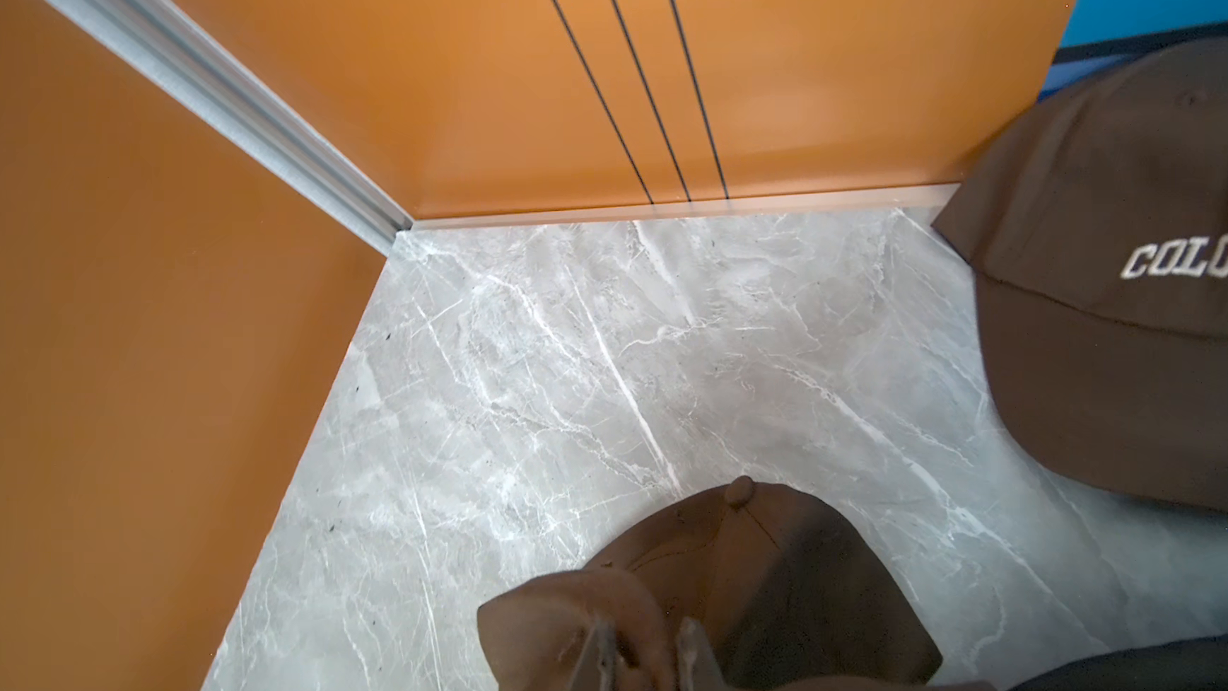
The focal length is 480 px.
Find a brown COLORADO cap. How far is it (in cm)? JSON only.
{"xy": [1139, 221], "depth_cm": 23.7}
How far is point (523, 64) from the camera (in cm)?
34.2
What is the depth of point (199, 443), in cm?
43.3
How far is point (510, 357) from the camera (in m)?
0.420
